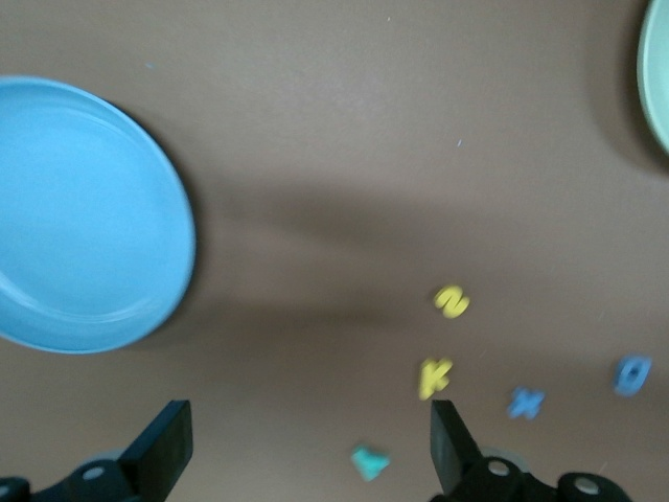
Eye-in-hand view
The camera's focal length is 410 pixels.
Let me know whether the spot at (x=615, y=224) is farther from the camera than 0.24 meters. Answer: yes
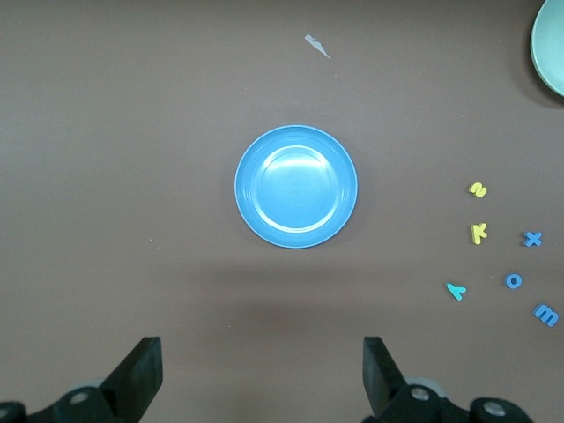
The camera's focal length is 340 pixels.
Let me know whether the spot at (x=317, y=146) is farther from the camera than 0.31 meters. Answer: yes
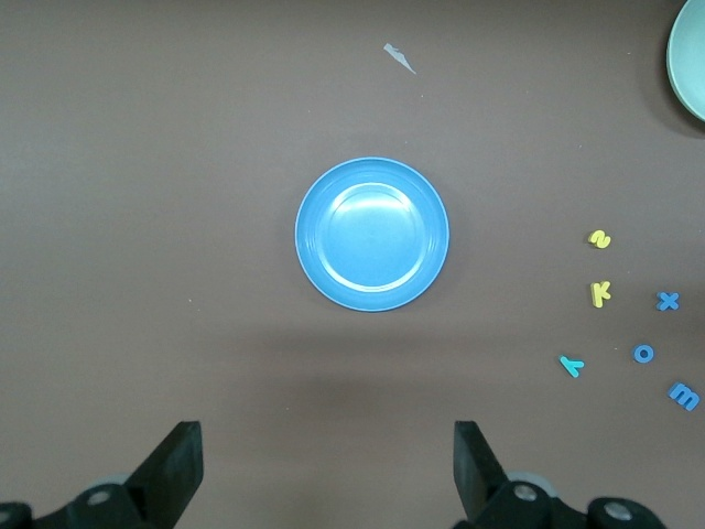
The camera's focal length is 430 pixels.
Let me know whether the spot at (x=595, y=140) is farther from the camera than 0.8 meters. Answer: no
